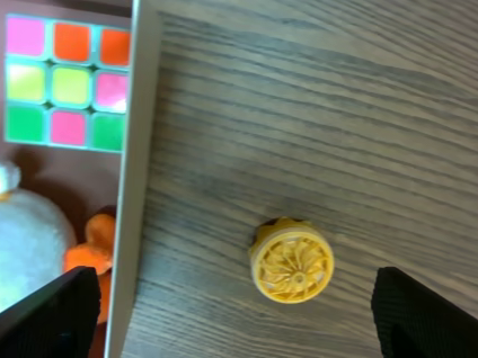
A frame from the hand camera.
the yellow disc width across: 2.0 inches.
